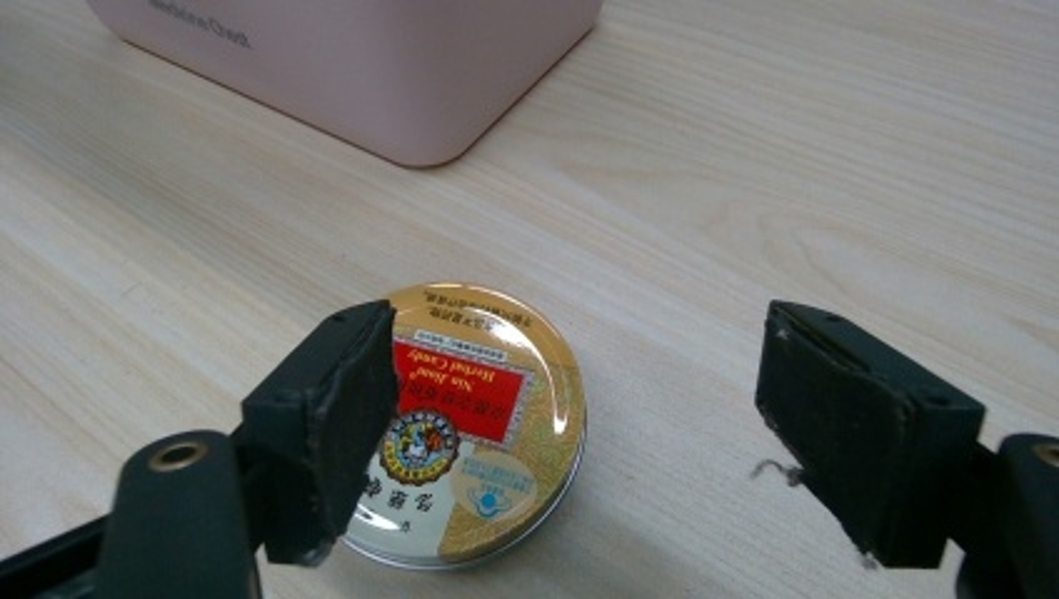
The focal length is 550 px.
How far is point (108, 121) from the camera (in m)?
0.222
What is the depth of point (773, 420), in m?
0.091
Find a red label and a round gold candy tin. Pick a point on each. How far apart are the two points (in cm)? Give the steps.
Red label: pixel (460, 388), depth ≈ 12.9 cm
Round gold candy tin: pixel (475, 460), depth ≈ 12.0 cm
Gap across the image ≈ 1.5 cm
Depth gap = 12.9 − 12.0 = 0.9 cm
Distance = √(gap across the image² + depth gap²) = √(1.5² + 0.9²) = 1.7 cm
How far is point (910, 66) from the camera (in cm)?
25.3
